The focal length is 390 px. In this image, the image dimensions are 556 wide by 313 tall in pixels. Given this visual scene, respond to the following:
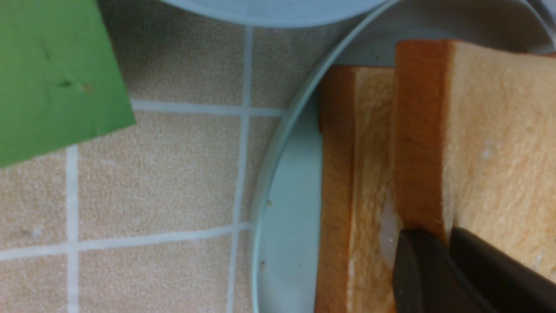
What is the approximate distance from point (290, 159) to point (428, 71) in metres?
0.053

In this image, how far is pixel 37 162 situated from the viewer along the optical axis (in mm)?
98

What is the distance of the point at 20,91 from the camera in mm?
66

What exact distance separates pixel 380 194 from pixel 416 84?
0.045 meters

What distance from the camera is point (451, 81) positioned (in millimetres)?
101

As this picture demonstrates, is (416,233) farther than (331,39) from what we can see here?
No

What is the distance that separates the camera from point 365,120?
0.413 feet

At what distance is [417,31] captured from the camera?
155mm

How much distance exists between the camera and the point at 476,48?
0.105 m

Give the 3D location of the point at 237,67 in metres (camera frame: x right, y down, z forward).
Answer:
(-0.013, -0.029, 0.121)

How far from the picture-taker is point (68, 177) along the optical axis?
0.335 ft

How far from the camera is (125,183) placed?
0.110 metres

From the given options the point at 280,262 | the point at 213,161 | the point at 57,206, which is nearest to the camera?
the point at 57,206

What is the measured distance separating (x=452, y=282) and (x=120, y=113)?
0.080 metres

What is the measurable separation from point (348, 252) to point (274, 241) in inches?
1.03

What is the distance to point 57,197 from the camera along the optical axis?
10.2 cm

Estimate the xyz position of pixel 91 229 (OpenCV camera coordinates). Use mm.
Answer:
(-52, 19, 108)

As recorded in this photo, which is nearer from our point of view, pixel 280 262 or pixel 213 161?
pixel 213 161

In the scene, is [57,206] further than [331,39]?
No

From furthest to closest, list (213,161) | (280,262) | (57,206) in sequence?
(280,262) > (213,161) > (57,206)

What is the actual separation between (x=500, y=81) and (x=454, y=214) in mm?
41

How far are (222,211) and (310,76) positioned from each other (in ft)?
0.174

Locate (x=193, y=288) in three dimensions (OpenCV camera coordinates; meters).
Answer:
(-0.028, 0.041, 0.127)
